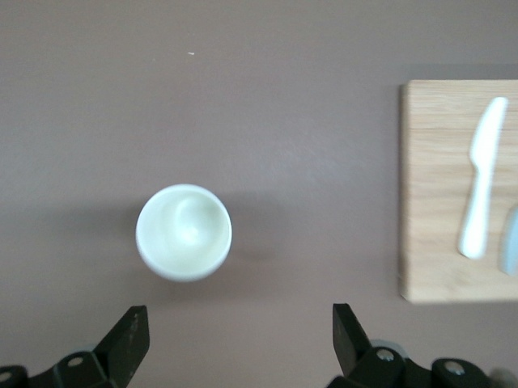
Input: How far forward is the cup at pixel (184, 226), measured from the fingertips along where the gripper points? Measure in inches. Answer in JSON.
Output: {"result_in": 6.0}
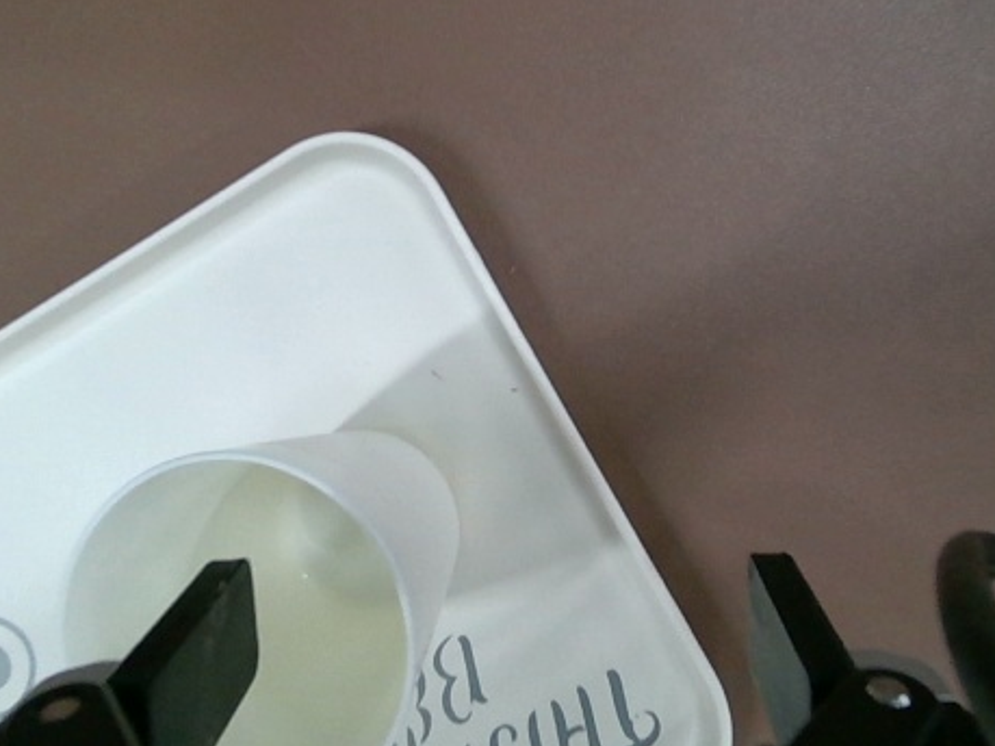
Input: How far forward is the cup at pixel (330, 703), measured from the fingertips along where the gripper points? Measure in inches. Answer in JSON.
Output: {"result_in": 1.3}
